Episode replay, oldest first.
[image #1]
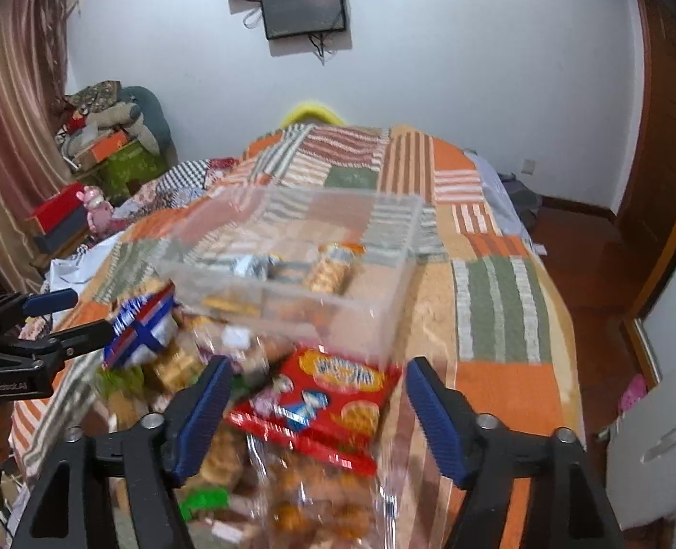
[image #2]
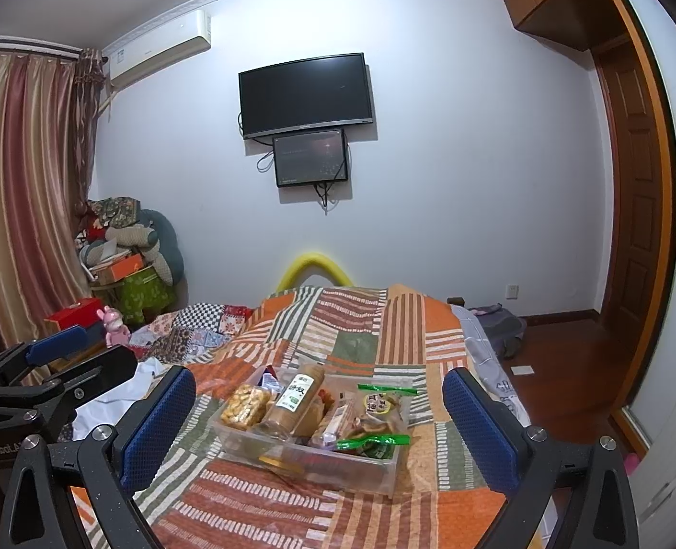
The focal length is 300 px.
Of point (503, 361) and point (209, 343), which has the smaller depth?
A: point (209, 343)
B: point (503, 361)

A: point (209, 343)

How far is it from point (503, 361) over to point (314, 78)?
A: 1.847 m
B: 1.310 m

A: 1.847 m

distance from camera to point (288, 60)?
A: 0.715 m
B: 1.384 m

B: 1.384 m

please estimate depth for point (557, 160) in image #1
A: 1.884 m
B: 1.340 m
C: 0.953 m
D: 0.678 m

B: 1.340 m

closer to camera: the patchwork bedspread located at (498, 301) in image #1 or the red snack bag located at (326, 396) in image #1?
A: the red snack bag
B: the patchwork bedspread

A: the red snack bag

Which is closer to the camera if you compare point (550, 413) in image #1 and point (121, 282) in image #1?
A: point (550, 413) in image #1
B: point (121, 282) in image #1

A: point (550, 413) in image #1

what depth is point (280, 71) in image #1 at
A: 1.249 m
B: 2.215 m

A: 1.249 m

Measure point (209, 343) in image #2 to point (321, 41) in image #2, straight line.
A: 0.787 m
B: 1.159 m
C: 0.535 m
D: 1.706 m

D: 1.706 m

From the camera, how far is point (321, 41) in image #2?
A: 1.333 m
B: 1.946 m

A: 1.333 m

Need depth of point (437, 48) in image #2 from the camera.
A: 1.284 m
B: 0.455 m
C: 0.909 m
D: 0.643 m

A: 1.284 m

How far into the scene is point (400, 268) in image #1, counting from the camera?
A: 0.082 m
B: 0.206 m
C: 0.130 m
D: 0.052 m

B: 0.206 m

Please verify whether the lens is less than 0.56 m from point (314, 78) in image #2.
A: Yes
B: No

B: No

